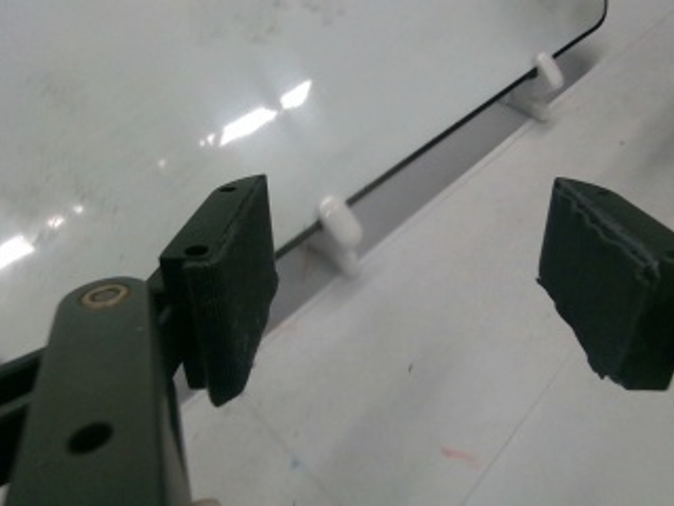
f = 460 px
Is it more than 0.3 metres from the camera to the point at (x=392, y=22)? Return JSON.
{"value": false}

